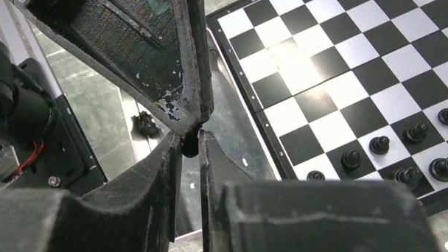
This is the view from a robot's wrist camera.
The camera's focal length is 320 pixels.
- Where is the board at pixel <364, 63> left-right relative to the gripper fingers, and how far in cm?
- right by 16.6cm
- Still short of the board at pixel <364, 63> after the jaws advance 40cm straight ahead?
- nope
